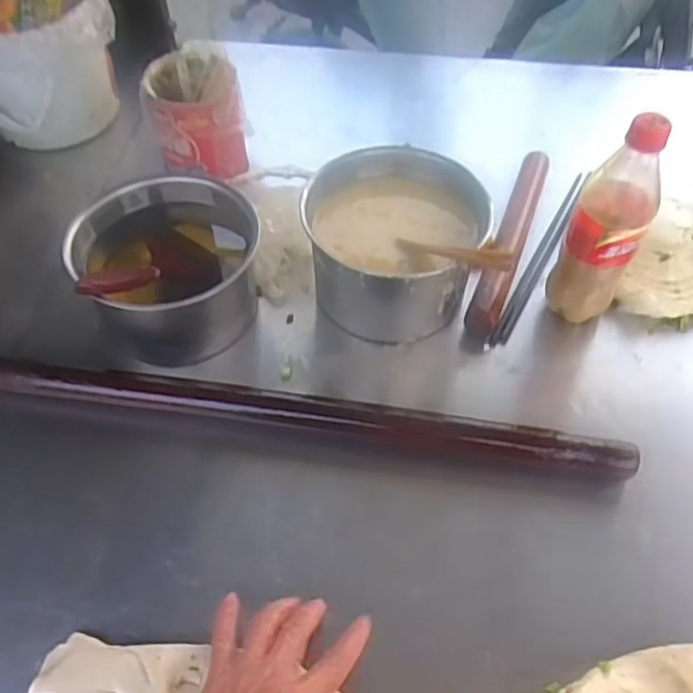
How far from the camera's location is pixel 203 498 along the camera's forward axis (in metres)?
0.54

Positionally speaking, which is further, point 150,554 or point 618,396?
point 618,396

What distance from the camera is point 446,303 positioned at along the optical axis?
62.1cm

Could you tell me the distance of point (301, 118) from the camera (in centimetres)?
86.9

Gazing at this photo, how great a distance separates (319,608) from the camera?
475 millimetres

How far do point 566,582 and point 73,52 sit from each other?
0.78 metres

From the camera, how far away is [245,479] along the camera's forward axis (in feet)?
1.81

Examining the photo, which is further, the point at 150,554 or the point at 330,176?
the point at 330,176

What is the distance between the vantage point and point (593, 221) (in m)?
0.57

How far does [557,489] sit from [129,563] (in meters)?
0.36

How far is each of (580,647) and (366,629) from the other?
177mm

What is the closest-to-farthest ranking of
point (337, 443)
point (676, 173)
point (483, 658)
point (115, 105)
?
point (483, 658) → point (337, 443) → point (115, 105) → point (676, 173)

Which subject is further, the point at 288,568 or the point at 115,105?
the point at 115,105

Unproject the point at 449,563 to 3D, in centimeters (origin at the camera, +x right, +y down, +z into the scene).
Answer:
(8.6, 18.2, 54.3)

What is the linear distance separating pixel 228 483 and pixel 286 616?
0.14 meters

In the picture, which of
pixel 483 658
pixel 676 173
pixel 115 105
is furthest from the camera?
pixel 676 173

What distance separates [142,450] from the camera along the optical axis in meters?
0.56

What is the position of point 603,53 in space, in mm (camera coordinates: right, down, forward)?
(573, -655, 1448)

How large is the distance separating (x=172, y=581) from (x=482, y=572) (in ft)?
0.82

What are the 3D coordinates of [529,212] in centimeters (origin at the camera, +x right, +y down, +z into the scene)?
(20.6, -15.1, 73.1)

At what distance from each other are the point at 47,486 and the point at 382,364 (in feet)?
1.10

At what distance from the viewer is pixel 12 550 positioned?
0.52m

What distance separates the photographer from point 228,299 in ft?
2.01
